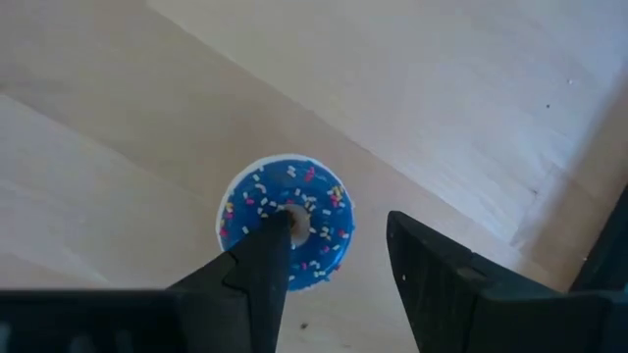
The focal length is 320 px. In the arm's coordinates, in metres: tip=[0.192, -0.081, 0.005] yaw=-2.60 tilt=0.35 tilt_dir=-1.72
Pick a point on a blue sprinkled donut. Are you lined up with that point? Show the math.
Blue sprinkled donut: pixel (287, 179)
Spot straight below the gripper: (344, 228)
Error right in the image ≈ -0.020 m
Error up in the image ≈ 0.018 m
Image right, in the arm's axes = (cos(yaw), sin(yaw)) = (cos(-2.60), sin(-2.60)) = (-0.857, -0.516)
Image up, in the arm's axes = (-sin(yaw), cos(yaw)) = (0.516, -0.857)
Move = error right × image right + error up × image up = -0.020 × (-0.857, -0.516) + 0.018 × (0.516, -0.857) = (0.026, -0.005) m
Goal = tip + move = (0.192, -0.081) + (0.026, -0.005) = (0.218, -0.086) m
Distance to move = √(0.026² + (-0.005)²) = 0.026 m
Lined up (within 0.02 m)? 0.026 ≥ 0.02, so no
